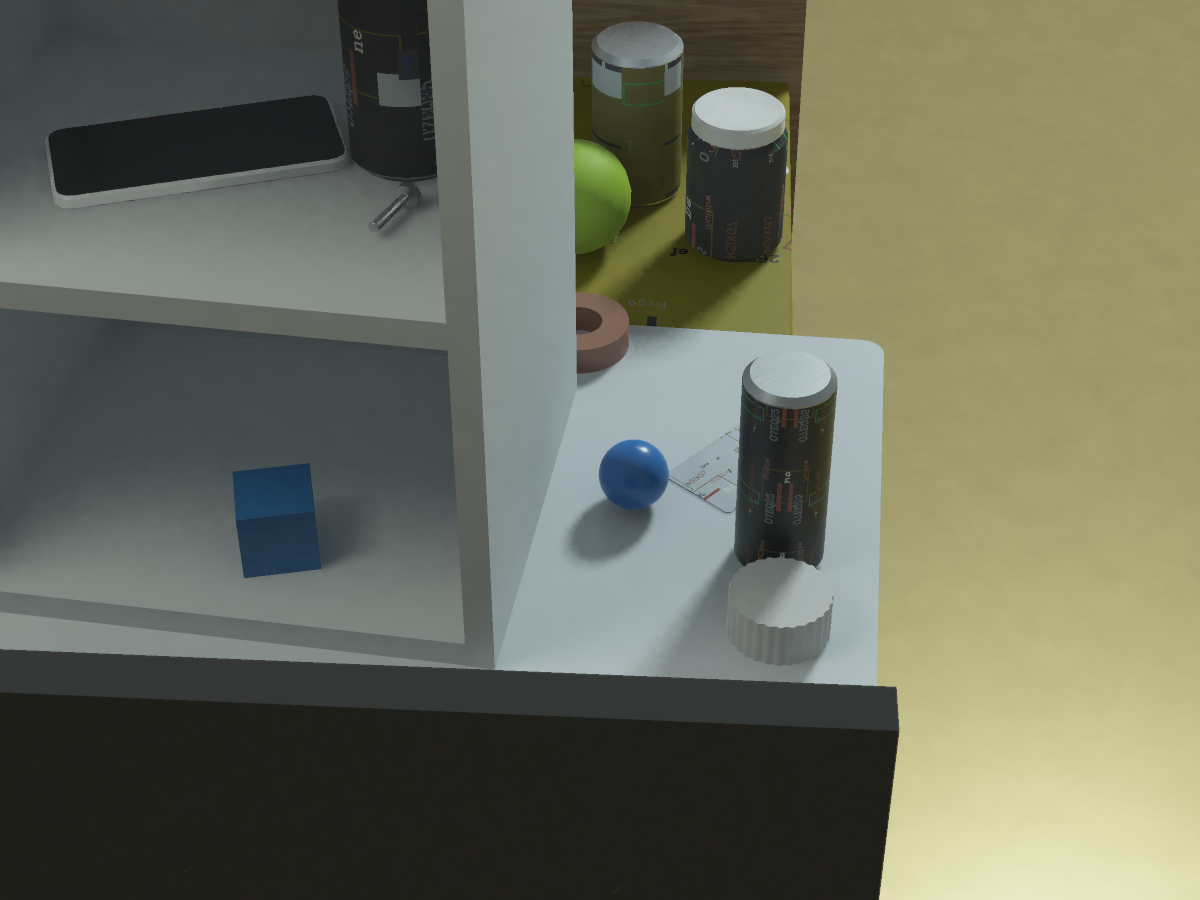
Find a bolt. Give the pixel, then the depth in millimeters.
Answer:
(403, 200), 1116 millimeters

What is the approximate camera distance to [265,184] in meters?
1.147

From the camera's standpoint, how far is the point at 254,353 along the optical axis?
1.396 meters

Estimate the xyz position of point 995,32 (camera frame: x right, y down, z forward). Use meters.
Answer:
(0.683, -0.721, 3.661)

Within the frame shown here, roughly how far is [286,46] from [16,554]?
1.117 feet

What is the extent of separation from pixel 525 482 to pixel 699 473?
142 mm

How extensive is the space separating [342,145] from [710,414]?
0.330 metres

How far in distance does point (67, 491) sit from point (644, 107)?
0.500 metres

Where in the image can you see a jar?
[736, 174]

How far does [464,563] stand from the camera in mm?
1140

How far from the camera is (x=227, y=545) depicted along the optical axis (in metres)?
1.244

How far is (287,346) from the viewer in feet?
4.599

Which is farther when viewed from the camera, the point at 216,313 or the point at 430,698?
the point at 216,313

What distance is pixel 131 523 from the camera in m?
1.260

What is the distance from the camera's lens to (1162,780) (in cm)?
229.6

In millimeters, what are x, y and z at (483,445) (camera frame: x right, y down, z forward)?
(-60, -2, 1087)

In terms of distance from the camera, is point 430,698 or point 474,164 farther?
point 474,164

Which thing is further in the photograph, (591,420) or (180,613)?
(591,420)

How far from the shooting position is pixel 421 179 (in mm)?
1146
